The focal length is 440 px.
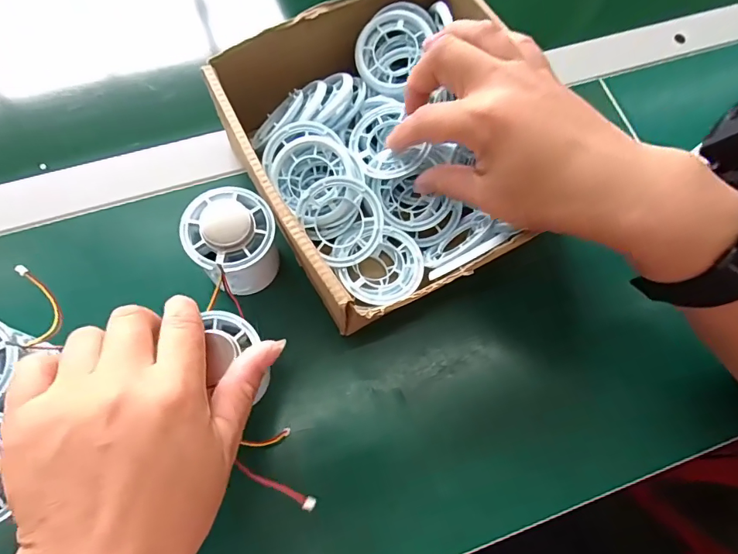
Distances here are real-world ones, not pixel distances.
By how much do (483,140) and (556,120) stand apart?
35 mm

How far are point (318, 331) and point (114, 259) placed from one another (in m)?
0.476

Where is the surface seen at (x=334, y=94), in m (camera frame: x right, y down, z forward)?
(-0.026, -0.127, 0.316)

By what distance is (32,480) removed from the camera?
156mm

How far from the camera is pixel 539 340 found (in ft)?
1.093

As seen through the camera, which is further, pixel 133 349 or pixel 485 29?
pixel 485 29

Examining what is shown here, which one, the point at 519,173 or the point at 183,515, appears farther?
the point at 519,173

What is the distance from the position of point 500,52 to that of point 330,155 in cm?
11.8

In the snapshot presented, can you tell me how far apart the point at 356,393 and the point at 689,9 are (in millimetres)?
889

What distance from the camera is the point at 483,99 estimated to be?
9.18 inches

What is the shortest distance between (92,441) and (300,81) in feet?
0.913

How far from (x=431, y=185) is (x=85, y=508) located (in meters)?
0.249

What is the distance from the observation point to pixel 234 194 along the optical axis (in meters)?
0.269

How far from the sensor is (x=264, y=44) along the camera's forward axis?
307 millimetres

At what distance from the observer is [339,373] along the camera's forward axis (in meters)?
0.290

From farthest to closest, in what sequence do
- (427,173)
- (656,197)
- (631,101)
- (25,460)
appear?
(631,101)
(427,173)
(656,197)
(25,460)

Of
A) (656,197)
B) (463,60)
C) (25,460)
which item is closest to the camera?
(25,460)

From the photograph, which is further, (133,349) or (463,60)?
(463,60)

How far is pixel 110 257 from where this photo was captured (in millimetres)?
623

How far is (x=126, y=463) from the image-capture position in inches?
6.33

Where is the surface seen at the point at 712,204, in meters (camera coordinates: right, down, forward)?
(0.161, -0.033, 0.215)

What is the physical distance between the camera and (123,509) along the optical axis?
0.155m

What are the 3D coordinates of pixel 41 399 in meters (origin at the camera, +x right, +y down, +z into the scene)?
(-0.136, 0.051, 0.171)
